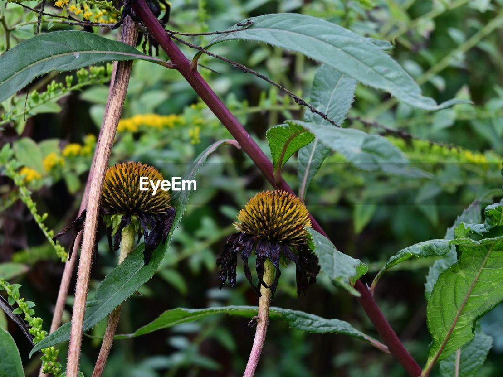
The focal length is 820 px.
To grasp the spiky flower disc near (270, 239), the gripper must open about 4.3 centimeters.
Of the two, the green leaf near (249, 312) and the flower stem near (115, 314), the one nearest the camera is the flower stem.
